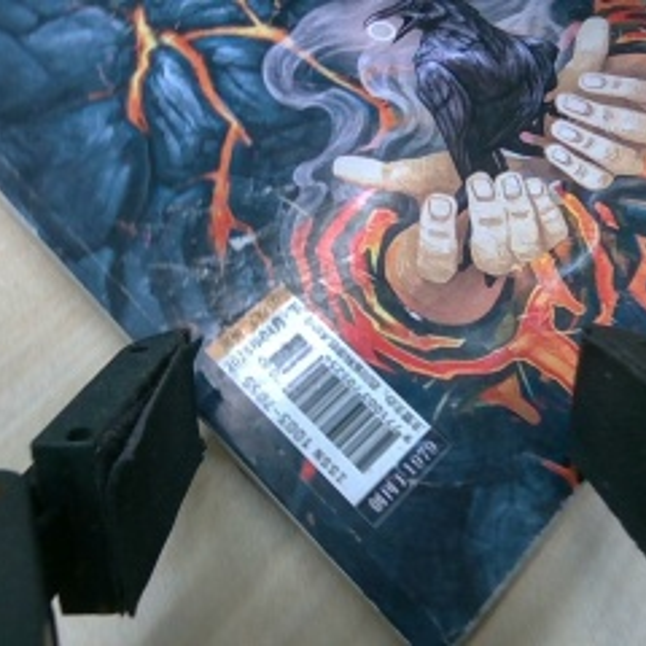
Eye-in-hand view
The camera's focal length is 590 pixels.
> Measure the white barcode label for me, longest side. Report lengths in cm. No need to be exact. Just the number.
3
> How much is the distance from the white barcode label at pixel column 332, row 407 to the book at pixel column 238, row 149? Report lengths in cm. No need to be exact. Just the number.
6
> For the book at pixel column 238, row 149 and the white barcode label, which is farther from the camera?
book
